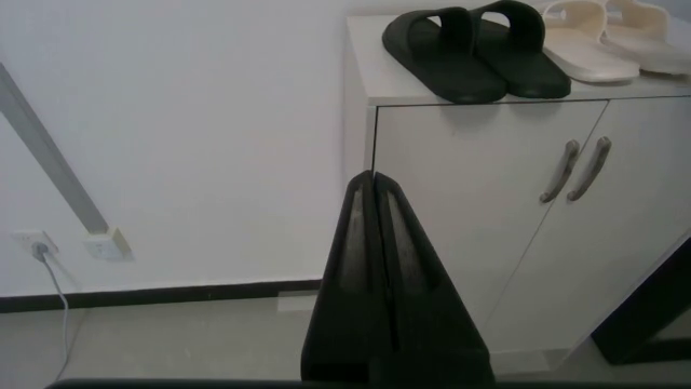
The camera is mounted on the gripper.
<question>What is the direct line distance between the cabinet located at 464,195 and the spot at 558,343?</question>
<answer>51.0 centimetres</answer>
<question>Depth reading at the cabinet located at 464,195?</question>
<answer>37.8 centimetres</answer>
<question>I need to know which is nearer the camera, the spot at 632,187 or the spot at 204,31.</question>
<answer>the spot at 632,187</answer>
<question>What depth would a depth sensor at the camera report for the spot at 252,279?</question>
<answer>84.6 centimetres</answer>
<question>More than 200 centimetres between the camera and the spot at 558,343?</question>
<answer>no</answer>
